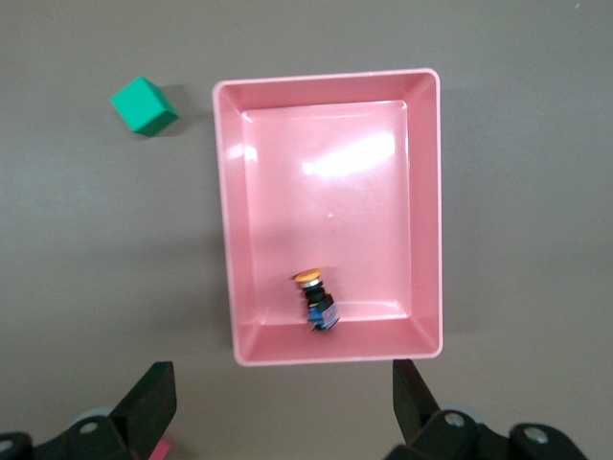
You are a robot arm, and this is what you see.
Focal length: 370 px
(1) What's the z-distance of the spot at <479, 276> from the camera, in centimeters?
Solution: 51.3 cm
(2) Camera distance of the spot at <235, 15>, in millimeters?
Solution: 478 mm
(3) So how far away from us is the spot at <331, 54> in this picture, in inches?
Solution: 18.9 in
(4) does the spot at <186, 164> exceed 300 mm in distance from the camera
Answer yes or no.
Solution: yes
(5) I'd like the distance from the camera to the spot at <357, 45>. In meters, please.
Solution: 0.479 m
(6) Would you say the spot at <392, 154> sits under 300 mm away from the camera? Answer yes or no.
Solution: no
